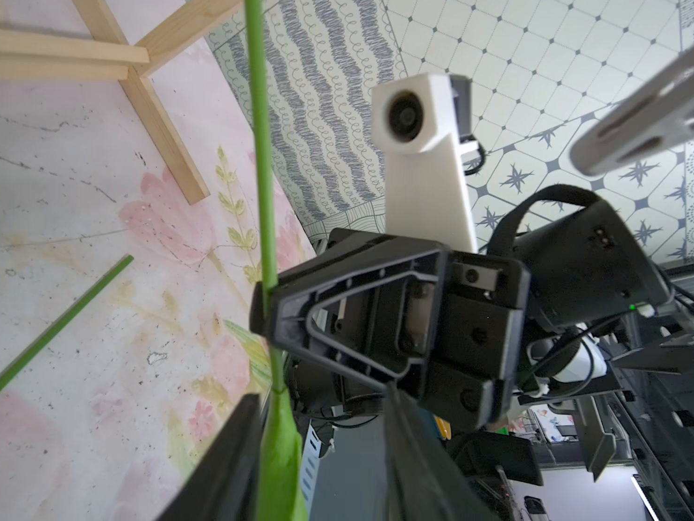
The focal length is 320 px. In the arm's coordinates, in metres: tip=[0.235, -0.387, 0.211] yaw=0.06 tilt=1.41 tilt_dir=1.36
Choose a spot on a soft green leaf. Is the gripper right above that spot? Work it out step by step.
Soft green leaf: pixel (279, 456)
Going straight down, the gripper lands at: (11, 481)
Error right in the image ≈ 0.007 m
Error up in the image ≈ -0.007 m (measured parallel to the ground, though from here the point appears above the landing spot)
Image right, in the arm's axes = (cos(yaw), sin(yaw)) = (cos(0.06), sin(0.06)) = (0.998, 0.060)
Image up, in the arm's axes = (-sin(yaw), cos(yaw)) = (-0.060, 0.998)
Move = error right × image right + error up × image up = 0.007 × (0.998, 0.060) + (-0.007) × (-0.060, 0.998) = (0.007, -0.007) m
Target = tip + move = (0.235, -0.387) + (0.007, -0.007) = (0.242, -0.394) m
Distance to move = √(0.007² + (-0.007)²) = 0.010 m
Lined up (within 0.02 m)? 0.010 < 0.02, so yes
